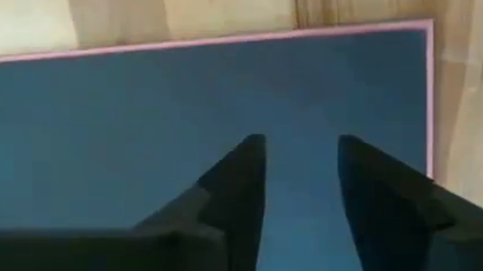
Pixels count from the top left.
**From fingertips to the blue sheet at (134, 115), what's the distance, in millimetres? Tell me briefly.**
About 87 mm straight-line.

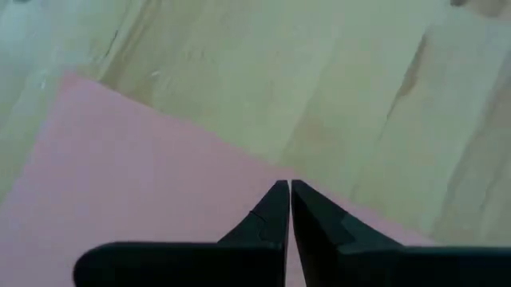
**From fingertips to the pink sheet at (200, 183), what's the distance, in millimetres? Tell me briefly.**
About 66 mm straight-line.

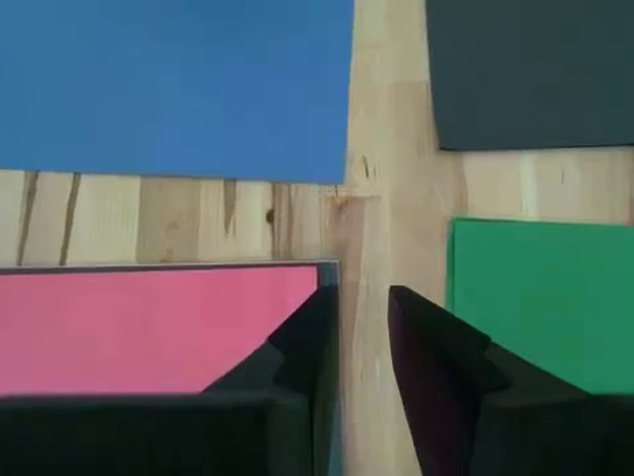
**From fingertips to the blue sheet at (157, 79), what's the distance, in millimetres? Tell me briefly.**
About 277 mm straight-line.

